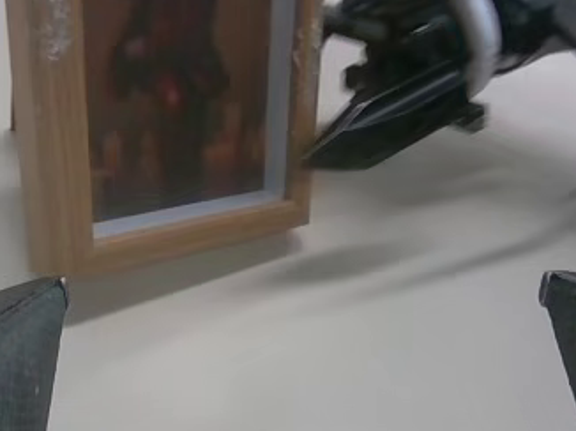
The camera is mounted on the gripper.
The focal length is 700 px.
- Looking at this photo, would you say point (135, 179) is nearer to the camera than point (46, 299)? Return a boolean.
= False
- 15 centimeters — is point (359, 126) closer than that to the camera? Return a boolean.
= False
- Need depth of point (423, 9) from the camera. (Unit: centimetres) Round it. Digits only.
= 31
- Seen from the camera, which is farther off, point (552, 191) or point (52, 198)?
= point (552, 191)
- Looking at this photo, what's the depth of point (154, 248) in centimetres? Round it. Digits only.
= 26
